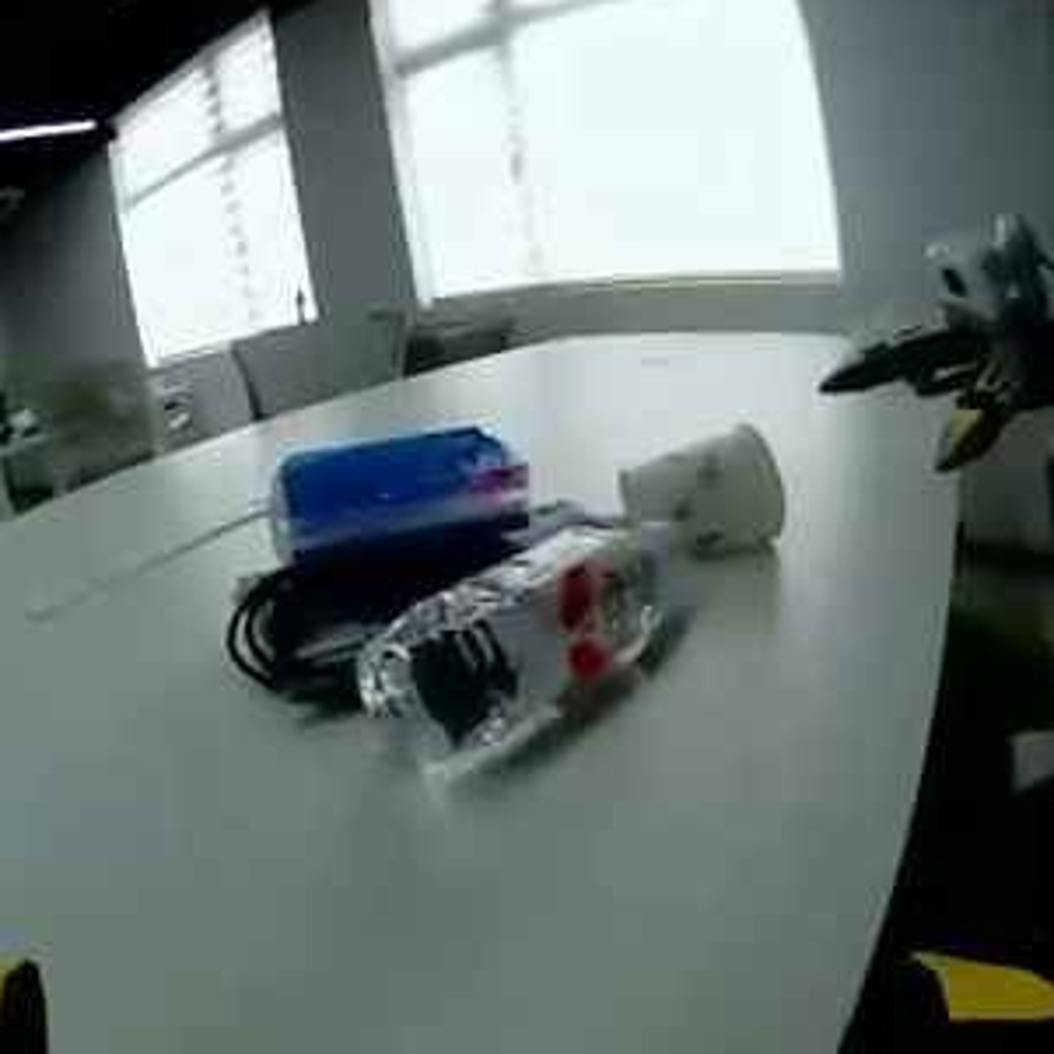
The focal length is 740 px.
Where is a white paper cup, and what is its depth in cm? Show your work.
Pixel: (709, 488)
Edges: (686, 449), (726, 554)
Size in pixels = √((726 - 686)² + (554 - 449)²) = 112 px
True size ≈ 6.6 cm
Depth = focal length × true size / size in pixels = 740 × 6.6 / 112 = 43.6 cm
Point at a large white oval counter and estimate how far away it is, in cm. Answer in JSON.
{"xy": [82, 789], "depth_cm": 29.4}
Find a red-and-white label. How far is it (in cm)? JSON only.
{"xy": [519, 642], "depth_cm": 27.8}
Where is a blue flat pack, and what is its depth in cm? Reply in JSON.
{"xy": [397, 488], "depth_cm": 40.0}
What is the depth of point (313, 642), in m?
0.360
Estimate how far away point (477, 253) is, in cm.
274.8
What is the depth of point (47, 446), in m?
2.544
